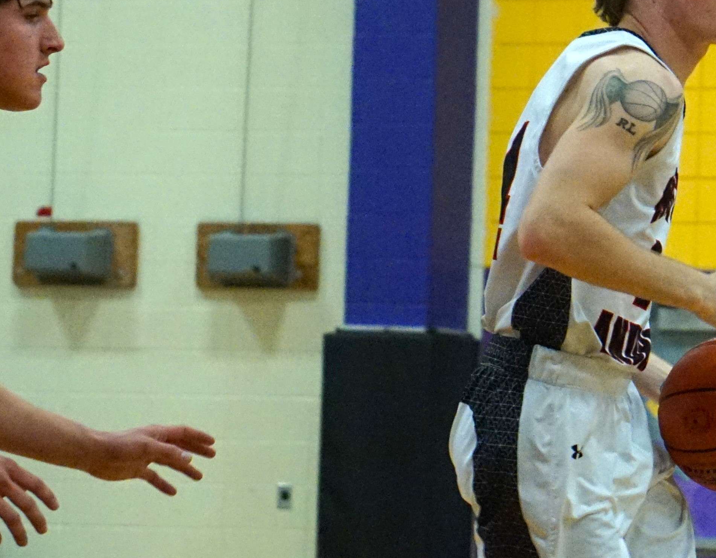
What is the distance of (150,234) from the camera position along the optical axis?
21361mm

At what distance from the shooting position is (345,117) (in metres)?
21.1

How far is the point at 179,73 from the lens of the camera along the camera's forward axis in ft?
70.3

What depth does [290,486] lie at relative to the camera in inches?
823

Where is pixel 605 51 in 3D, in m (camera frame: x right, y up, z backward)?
(0.39, 0.36, -6.80)

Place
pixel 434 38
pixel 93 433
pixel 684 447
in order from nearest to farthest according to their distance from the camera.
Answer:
pixel 93 433 → pixel 684 447 → pixel 434 38

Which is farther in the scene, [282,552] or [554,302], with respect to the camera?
[282,552]

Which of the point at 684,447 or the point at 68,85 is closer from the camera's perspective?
the point at 684,447

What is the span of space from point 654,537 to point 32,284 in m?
14.7

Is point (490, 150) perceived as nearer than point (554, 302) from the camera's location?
No

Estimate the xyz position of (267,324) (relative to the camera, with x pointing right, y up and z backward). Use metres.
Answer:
(-0.44, -0.22, -21.04)

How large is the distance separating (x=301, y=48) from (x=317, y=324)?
1370 millimetres

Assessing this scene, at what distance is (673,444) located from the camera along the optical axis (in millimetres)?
7355

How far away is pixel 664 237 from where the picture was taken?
7128 mm

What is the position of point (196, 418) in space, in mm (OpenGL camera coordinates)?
(-783, -677, -21061)

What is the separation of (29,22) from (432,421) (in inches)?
568

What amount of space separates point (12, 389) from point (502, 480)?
49.2ft

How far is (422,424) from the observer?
66.8 ft

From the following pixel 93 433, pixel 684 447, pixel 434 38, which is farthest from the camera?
pixel 434 38

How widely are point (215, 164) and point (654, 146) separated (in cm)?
1460

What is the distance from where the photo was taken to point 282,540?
20874mm

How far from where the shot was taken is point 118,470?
19.7 feet

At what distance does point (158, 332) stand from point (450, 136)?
176cm
